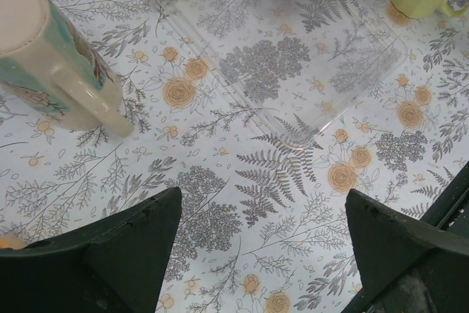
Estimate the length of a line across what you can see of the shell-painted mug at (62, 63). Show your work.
Actual size ≈ 7.9 cm
Edges: (25, 102), (86, 40)
Size in the image = √((86 - 25)² + (102 - 40)²) = 87 px
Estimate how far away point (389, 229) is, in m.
0.10
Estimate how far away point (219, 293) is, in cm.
31.5
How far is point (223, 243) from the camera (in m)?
0.33
